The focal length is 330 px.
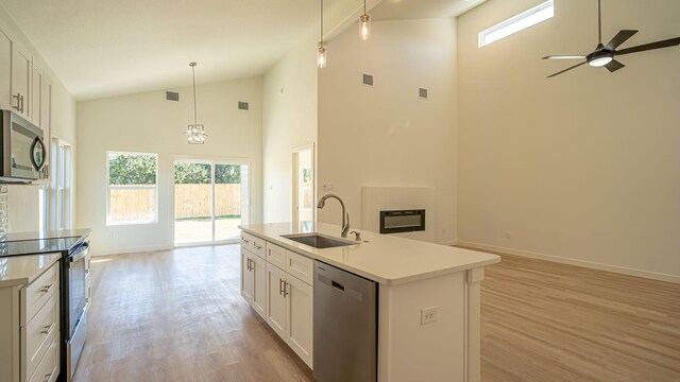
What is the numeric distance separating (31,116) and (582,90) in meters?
7.04

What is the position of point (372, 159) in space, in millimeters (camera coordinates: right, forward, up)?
(586, 5895, 567)

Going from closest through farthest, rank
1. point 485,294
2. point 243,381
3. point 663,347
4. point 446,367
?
point 446,367, point 243,381, point 663,347, point 485,294

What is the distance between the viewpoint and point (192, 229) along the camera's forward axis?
7012 millimetres

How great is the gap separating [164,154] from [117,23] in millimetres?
3625

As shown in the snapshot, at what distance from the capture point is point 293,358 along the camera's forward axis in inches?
95.9

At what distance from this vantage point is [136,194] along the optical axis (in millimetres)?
6379

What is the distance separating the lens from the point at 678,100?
13.9 feet

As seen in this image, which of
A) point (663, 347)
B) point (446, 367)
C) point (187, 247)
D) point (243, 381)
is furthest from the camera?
point (187, 247)

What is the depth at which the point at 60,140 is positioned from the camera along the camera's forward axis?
4.67 metres

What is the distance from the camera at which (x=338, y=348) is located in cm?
175

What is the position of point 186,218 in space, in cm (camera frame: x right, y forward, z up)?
(-325, 689, -57)

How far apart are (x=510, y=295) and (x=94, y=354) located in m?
4.01

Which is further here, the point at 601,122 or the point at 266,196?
the point at 266,196

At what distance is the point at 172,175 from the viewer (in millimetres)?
6613

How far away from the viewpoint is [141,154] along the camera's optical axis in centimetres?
638

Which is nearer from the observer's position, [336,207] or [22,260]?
[22,260]

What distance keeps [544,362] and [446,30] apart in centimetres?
667

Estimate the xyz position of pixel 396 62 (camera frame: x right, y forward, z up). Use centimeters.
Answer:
(109, 627, 248)

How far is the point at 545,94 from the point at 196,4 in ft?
17.9

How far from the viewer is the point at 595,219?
5008 mm

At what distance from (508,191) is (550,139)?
1156mm

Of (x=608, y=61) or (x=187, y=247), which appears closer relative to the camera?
(x=608, y=61)
